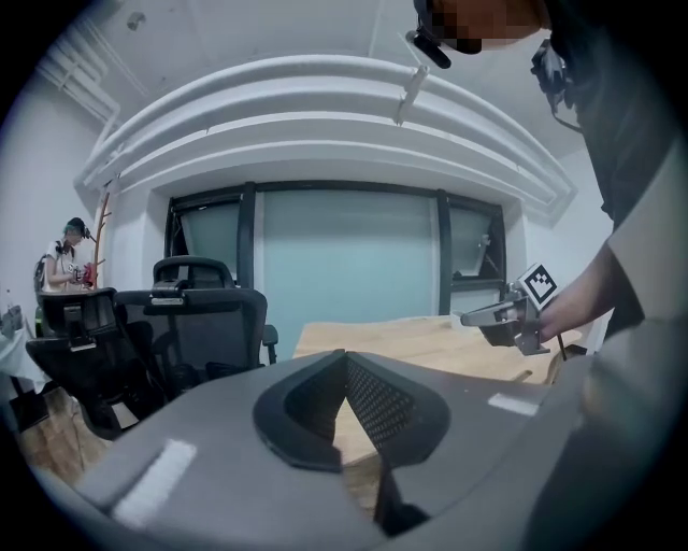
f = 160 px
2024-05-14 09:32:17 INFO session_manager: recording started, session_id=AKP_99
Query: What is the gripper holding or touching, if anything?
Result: Nothing that can be seen.
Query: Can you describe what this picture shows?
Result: A fisheye view from a gripper shows a white-walled room with a wooden table, black office chairs, a wide frosted window, overhead pipes and two people.
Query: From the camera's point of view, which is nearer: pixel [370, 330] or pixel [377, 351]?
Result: Pixel [377, 351] sits closer.
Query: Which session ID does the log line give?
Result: The session ID is AKP_99.
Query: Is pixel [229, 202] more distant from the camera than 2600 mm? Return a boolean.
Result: False
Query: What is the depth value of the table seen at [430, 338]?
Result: 693 mm from the camera.
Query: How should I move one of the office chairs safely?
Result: Hold it firmly by the backrest and push it slowly, keeping clear of people and furniture.
